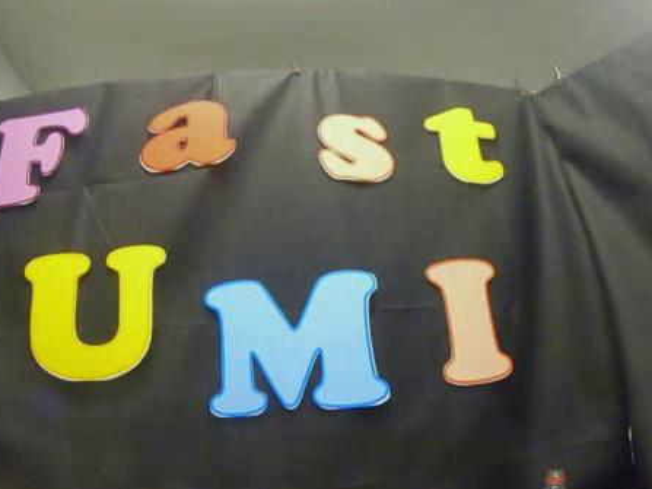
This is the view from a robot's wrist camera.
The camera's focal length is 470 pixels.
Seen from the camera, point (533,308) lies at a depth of 96.6 centimeters.
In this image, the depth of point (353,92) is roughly 119.9 centimeters.
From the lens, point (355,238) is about 99.6 centimeters away.
